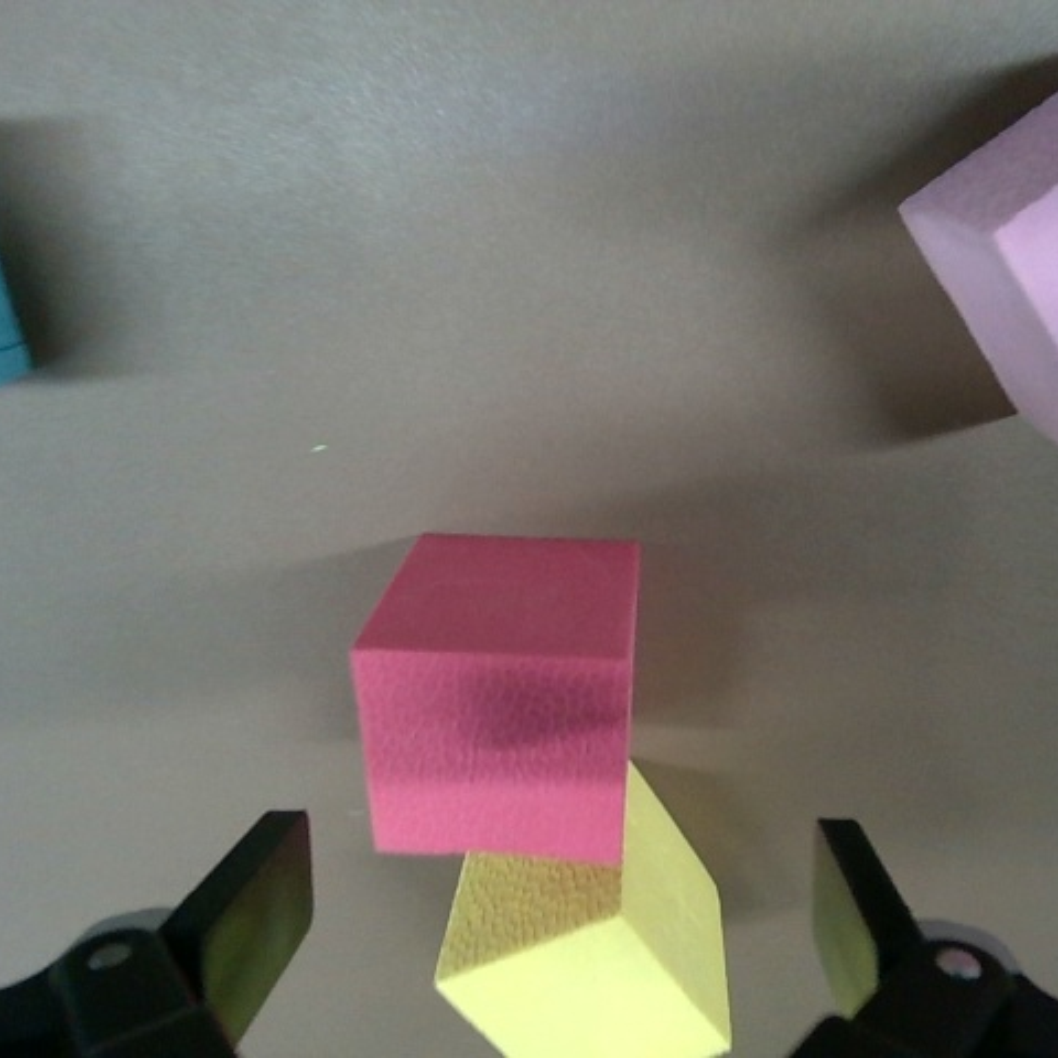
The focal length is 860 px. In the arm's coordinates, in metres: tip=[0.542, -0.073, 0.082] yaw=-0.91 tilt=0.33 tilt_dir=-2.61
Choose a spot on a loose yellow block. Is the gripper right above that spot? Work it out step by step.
Loose yellow block: at (589, 951)
Where the gripper would land: (576, 759)
Gap right in the image ≈ 0.001 m
Gap up in the image ≈ -0.061 m
Image right, in the arm's axes = (cos(yaw), sin(yaw)) = (cos(-0.91), sin(-0.91)) = (0.614, -0.790)
Image up, in the arm's axes = (-sin(yaw), cos(yaw)) = (0.790, 0.614)
Move = gap right * image right + gap up * image up = 0.001 * (0.614, -0.790) + (-0.061) * (0.790, 0.614) = (-0.048, -0.038) m
Goal = tip + move = (0.542, -0.073) + (-0.048, -0.038) = (0.494, -0.111) m
Distance to move = sqrt((-0.048)^2 + (-0.038)^2) = 0.061 m
Lined up (within 0.02 m)? 0.061 >= 0.02, so no
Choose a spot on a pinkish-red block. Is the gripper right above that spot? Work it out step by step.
Pinkish-red block: at (499, 693)
Where the gripper would land: (576, 759)
Gap right in the image ≈ -0.016 m
Gap up in the image ≈ 0.019 m
Image right, in the arm's axes = (cos(yaw), sin(yaw)) = (cos(-0.91), sin(-0.91)) = (0.614, -0.790)
Image up, in the arm's axes = (-sin(yaw), cos(yaw)) = (0.790, 0.614)
Move = gap right * image right + gap up * image up = -0.016 * (0.614, -0.790) + 0.019 * (0.790, 0.614) = (0.005, 0.024) m
Goal = tip + move = (0.542, -0.073) + (0.005, 0.024) = (0.547, -0.049) m
Distance to move = sqrt(0.005^2 + 0.024^2) = 0.025 m
Lined up (within 0.02 m)? 0.025 >= 0.02, so no
